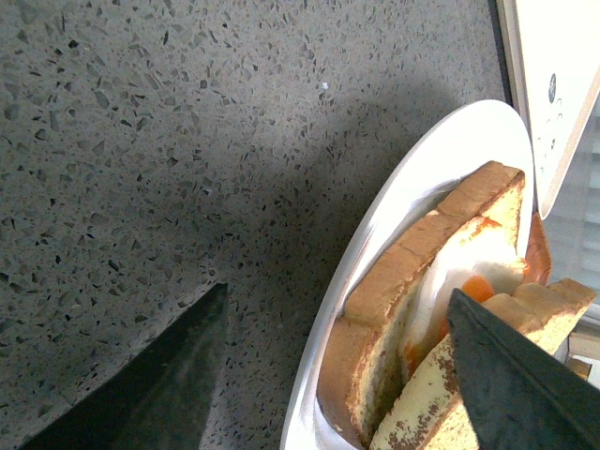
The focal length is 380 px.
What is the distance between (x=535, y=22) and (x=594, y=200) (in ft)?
2.021

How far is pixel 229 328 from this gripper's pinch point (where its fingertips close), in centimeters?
3.6

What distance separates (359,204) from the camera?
149 mm

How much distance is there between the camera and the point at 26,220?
72 millimetres

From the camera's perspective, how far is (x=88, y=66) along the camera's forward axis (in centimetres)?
7.3

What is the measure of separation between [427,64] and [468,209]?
0.067 m

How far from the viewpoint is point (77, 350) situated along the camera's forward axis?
0.084 metres

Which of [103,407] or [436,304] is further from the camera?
[436,304]

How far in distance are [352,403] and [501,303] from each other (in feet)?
0.225

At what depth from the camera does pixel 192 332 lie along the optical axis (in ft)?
0.259

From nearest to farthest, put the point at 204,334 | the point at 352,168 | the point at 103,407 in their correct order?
the point at 103,407 → the point at 204,334 → the point at 352,168

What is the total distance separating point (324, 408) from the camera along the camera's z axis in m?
0.152

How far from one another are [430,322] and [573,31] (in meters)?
0.332

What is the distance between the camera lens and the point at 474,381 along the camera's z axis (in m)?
0.086

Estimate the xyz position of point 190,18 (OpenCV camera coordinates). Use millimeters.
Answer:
(-25, -49, 86)

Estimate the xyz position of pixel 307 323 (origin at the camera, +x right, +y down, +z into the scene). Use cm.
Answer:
(0.3, 3.6, 14.3)

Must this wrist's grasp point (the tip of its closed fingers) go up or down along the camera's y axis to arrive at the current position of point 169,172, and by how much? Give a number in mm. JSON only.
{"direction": "up", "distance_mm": 36}

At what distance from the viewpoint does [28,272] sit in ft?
0.243

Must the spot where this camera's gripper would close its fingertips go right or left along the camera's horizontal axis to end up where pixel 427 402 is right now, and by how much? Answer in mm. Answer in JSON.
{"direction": "right", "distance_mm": 36}

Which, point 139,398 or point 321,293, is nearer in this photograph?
point 139,398

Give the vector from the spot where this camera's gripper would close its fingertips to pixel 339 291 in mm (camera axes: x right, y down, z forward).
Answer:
(2, -5, -3)

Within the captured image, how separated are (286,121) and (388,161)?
6.1 cm

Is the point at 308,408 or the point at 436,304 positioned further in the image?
the point at 436,304

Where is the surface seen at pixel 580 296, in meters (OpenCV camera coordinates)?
(0.130, 0.031, 0.172)

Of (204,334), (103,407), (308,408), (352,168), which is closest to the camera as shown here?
(103,407)

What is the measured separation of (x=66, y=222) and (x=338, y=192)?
8.9 centimetres

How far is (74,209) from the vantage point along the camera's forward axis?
0.077 meters
